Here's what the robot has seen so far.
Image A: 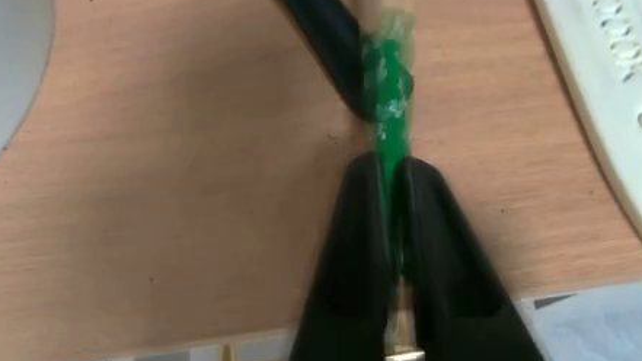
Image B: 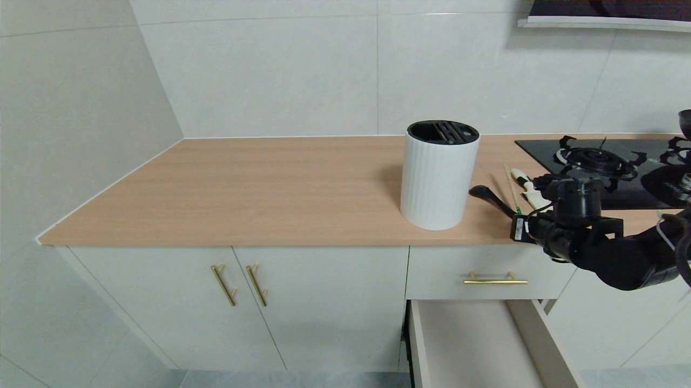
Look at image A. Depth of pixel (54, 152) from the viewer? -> About 16.1 cm from the camera.
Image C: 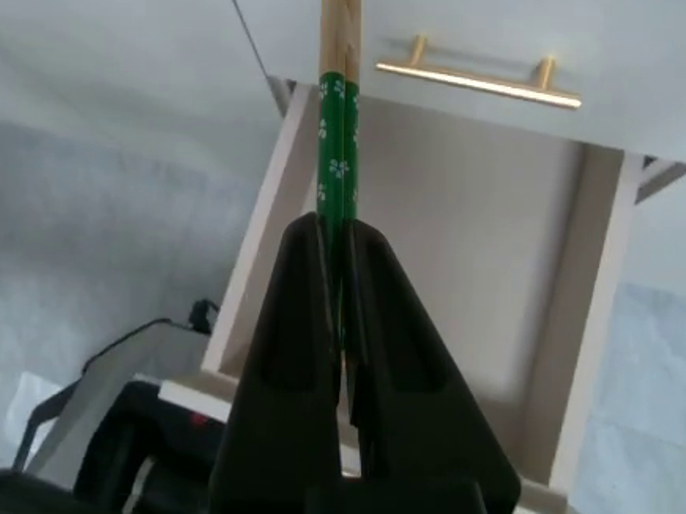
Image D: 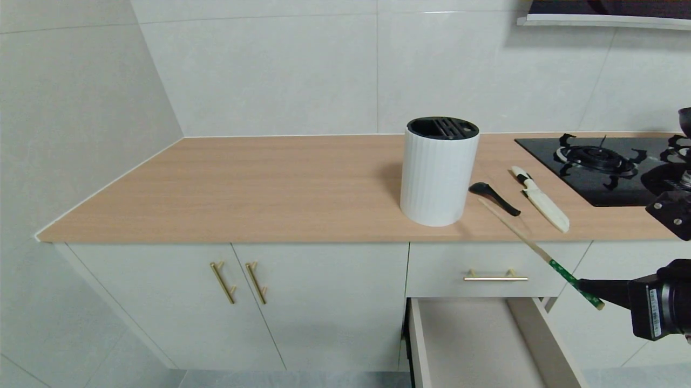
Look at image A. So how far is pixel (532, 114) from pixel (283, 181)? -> Somewhere around 8.3 cm.
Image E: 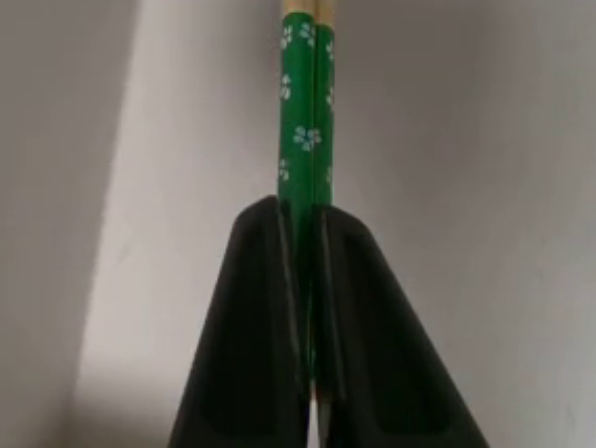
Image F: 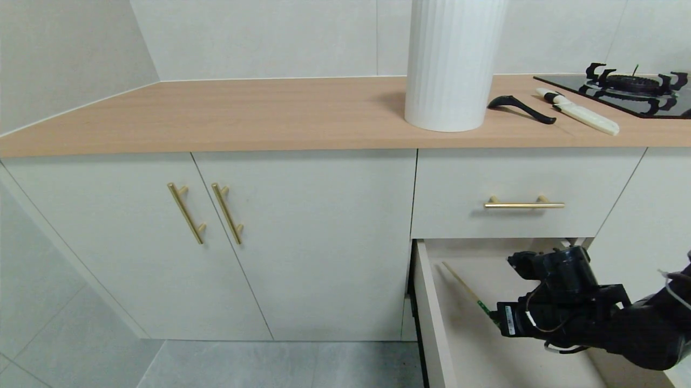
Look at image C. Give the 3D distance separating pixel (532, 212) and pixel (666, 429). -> About 55.5 cm.
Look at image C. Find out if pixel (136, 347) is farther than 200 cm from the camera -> No
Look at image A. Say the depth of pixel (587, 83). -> About 15.0 cm from the camera.
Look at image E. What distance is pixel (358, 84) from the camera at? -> That's 23.0 cm.
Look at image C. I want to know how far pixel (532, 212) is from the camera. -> Depth: 61.1 cm.
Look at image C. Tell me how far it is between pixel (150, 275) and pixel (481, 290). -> About 71.2 cm, straight-line.
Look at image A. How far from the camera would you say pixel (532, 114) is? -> That's 15.1 cm.
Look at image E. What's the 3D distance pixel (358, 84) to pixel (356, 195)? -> Roughly 3.7 cm in a straight line.
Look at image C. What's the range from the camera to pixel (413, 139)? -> Pixel (413, 139) sits about 64.5 cm away.
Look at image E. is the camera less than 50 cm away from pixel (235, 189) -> Yes
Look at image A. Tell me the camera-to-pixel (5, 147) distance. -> Estimated at 16.4 cm.
